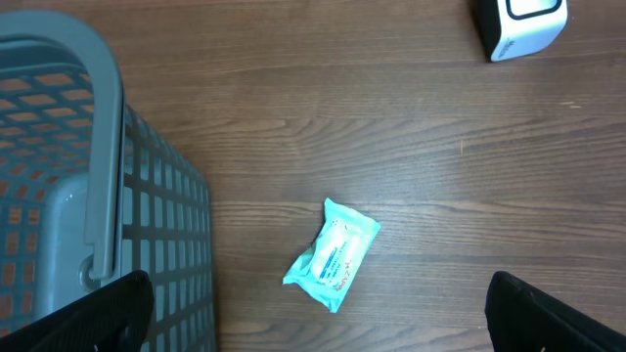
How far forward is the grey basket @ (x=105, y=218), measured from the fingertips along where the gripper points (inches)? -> 2.8
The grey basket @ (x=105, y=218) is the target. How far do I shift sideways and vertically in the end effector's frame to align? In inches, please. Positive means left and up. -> [4.4, -0.9]
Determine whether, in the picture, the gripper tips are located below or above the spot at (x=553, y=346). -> above
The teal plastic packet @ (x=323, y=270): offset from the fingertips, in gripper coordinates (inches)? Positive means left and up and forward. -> [-0.4, -8.2, 9.3]
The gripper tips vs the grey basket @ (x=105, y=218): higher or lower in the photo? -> lower
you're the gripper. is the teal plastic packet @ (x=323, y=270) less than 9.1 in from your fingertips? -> no
